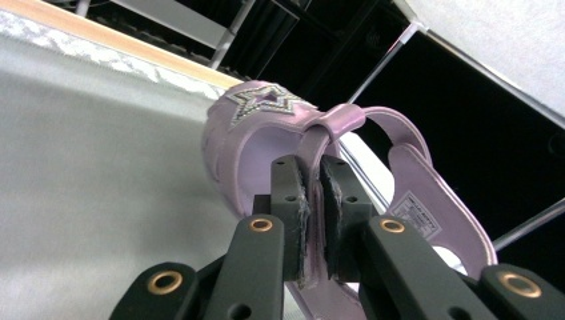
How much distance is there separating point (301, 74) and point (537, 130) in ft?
3.390

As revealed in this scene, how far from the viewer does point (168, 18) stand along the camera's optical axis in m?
1.386

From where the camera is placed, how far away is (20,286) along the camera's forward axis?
0.105 m

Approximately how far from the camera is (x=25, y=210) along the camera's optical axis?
0.404ft

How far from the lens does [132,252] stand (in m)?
0.137

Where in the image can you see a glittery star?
(267, 103)

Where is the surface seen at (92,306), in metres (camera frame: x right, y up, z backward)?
(-0.075, -0.057, -0.113)

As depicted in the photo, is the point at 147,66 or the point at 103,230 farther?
the point at 147,66

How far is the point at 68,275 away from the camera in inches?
4.54

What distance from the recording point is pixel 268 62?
1583 mm

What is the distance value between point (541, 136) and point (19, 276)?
109.4 cm

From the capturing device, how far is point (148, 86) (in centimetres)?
24.6

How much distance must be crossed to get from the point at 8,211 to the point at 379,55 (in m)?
1.440

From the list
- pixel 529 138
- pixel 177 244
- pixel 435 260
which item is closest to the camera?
pixel 435 260

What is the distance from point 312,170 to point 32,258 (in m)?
0.115

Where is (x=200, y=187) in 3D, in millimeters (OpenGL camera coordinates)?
(-56, -18, -197)

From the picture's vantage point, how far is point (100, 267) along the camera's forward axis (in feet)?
0.408

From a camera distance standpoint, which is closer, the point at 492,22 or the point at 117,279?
the point at 117,279
